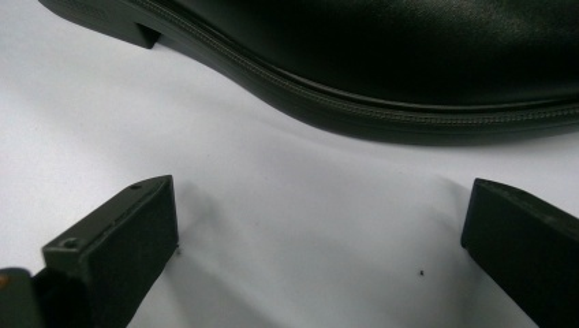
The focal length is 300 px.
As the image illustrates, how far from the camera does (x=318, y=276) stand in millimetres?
122

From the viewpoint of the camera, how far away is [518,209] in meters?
0.075

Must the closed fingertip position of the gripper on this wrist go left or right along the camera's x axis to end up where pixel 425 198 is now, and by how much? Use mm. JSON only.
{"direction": "right", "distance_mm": 52}

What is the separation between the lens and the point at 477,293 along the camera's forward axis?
0.363 feet

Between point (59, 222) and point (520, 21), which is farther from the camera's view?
point (59, 222)

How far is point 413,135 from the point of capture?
12.7 cm

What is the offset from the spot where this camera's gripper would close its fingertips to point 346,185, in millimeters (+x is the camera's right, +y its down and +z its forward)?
(17, 1, 23)

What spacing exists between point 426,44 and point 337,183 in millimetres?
66

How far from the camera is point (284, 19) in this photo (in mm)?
110

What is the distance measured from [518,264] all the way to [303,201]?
78mm

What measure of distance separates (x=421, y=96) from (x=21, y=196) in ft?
0.614

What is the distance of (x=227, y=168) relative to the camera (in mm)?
141

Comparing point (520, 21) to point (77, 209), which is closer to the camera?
point (520, 21)

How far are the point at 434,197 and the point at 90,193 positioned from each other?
0.160 metres

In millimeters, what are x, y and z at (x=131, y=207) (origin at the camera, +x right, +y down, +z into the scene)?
(-39, 11, 74)

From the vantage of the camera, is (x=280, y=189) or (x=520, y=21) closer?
(x=520, y=21)

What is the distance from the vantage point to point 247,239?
0.422ft

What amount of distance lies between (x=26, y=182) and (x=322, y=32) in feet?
0.513

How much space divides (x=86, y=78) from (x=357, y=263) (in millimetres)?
172

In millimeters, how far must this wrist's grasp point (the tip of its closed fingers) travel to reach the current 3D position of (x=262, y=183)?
32

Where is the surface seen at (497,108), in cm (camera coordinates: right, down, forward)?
(8.0, -2.1, 11.2)

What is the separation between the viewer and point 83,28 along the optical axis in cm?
17.7

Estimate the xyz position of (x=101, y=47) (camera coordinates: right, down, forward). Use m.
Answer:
(-0.109, -0.069, 0.172)

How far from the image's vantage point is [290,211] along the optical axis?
132 mm

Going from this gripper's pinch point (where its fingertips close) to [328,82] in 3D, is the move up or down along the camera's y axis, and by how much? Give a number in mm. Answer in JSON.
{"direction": "up", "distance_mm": 42}
